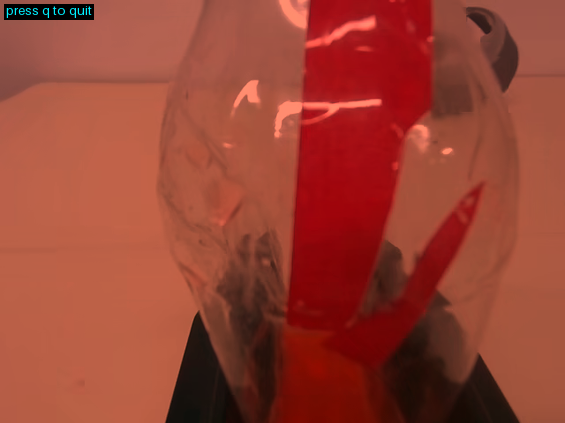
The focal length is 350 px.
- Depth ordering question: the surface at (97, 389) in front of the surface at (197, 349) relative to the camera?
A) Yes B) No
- B)
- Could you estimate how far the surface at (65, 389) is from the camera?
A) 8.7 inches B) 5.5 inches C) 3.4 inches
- B)
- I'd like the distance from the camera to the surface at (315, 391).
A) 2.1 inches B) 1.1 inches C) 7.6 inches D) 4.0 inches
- A)
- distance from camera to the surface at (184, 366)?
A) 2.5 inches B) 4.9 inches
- A)
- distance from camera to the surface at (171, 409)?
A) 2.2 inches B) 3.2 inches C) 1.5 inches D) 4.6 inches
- A)
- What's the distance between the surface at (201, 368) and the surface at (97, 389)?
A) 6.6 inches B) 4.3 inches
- B)
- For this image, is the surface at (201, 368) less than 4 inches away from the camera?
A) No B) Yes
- B)
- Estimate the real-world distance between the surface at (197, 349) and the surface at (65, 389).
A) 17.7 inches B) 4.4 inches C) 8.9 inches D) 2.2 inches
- B)
